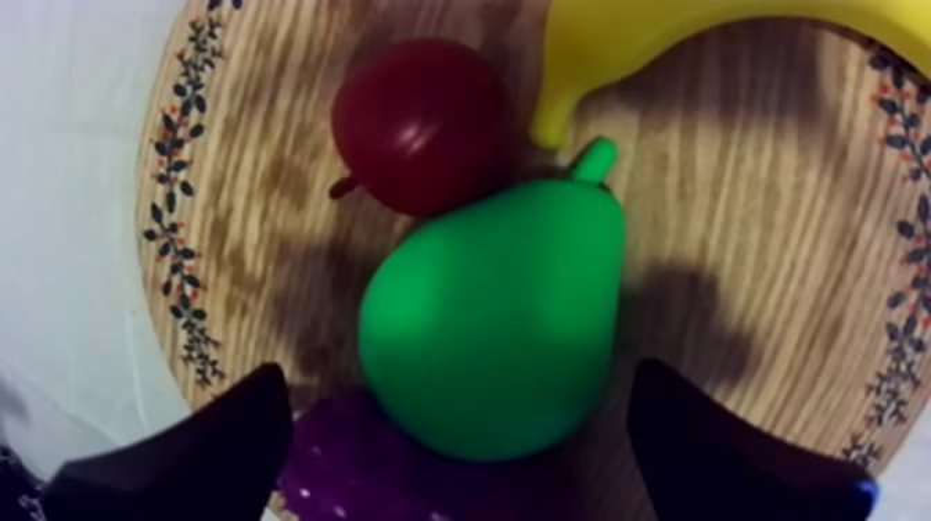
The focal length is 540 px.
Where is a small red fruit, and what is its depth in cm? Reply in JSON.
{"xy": [414, 122], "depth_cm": 12.5}
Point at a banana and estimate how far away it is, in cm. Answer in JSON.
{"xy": [667, 43], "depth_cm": 12.9}
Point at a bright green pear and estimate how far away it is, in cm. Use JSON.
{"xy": [492, 326], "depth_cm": 12.4}
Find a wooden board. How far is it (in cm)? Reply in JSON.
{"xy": [776, 250], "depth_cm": 15.0}
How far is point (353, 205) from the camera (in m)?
0.176
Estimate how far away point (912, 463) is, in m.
0.149
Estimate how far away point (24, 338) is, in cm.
24.5
